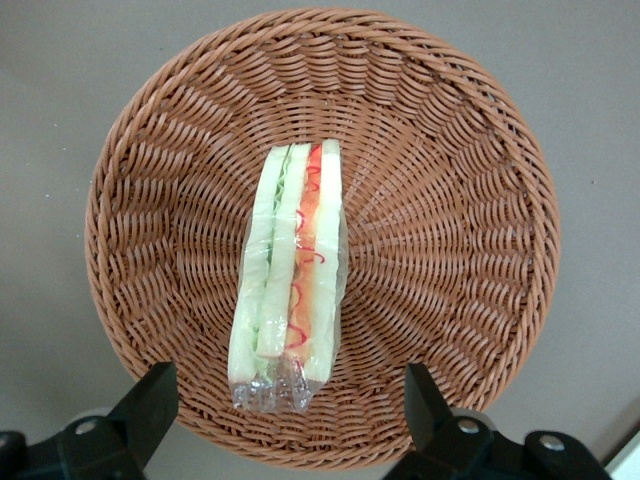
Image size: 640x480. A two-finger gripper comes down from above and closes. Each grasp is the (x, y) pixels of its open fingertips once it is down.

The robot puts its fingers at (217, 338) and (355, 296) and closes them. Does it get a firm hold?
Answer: Yes

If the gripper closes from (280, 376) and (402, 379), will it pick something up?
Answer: No

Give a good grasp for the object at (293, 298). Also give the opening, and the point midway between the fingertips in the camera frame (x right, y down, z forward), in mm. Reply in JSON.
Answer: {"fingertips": [[218, 290], [364, 295]], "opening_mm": 75, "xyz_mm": [-16, 24, 198]}

